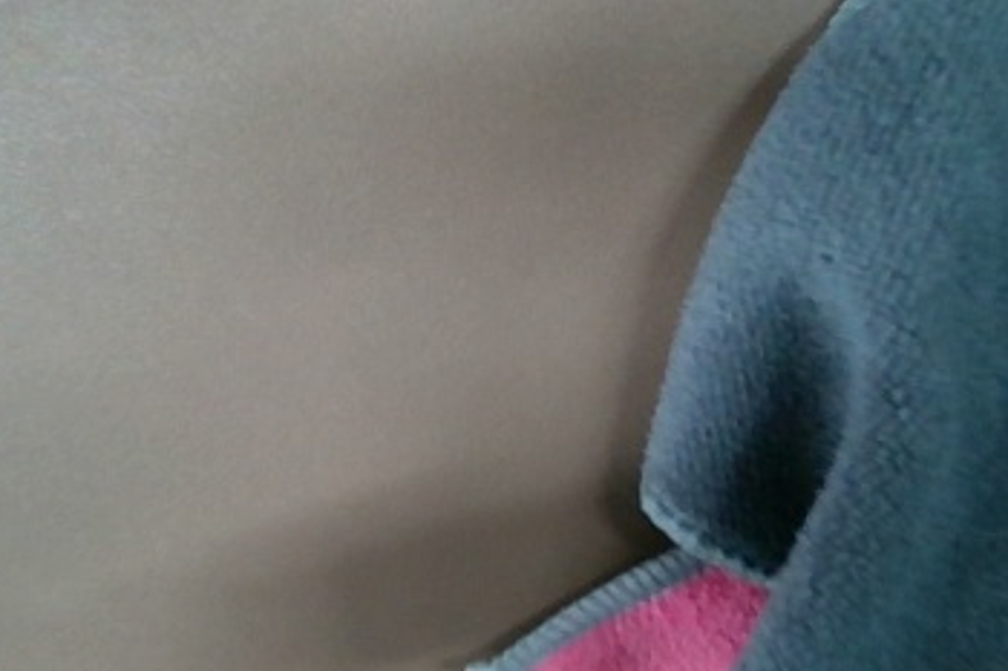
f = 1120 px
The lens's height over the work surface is 0.177m.
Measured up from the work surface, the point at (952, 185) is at 0.024m.
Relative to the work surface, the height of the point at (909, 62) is 0.017m.
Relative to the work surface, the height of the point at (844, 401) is 0.024m.
